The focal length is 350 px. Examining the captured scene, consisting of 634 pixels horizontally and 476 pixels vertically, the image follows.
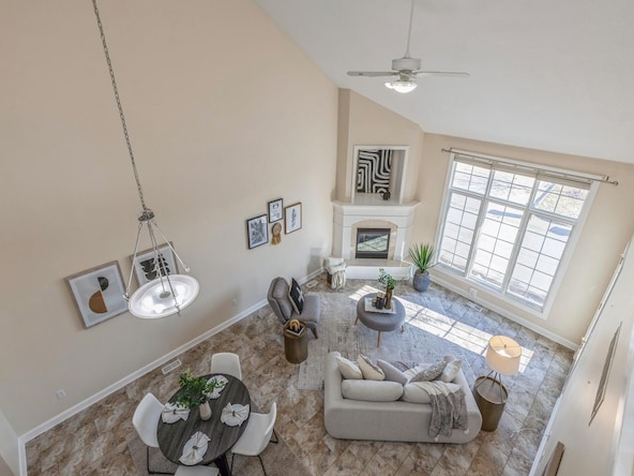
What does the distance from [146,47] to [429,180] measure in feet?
17.7

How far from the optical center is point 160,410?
13.4ft

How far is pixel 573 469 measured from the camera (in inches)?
82.7

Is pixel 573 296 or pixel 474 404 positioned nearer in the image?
pixel 474 404

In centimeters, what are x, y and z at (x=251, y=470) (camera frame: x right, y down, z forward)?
(-77, 271, 402)

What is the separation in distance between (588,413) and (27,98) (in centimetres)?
546

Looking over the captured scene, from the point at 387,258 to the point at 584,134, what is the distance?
429 centimetres

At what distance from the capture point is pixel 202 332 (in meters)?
5.89

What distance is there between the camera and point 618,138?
399 cm

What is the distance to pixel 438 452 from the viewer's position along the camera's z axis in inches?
167

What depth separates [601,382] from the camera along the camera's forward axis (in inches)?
95.4

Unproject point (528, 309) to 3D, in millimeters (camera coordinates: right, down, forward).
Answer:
(3843, 1296, 6309)

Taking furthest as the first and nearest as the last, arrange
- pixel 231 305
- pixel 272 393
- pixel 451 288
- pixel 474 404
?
pixel 451 288 > pixel 231 305 > pixel 272 393 > pixel 474 404

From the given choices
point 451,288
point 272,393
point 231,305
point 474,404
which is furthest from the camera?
point 451,288

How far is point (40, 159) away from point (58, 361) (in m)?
2.52

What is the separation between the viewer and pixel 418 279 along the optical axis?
7.21 metres

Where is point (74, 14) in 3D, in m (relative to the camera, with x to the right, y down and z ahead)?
(-2.41, -2.22, 3.46)

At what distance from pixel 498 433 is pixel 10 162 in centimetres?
642

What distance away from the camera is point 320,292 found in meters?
7.22

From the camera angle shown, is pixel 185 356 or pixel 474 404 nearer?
pixel 474 404

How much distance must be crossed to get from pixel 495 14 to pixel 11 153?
464 centimetres

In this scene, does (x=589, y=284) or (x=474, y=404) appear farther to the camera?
(x=589, y=284)

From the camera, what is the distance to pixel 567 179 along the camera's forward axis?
5314mm
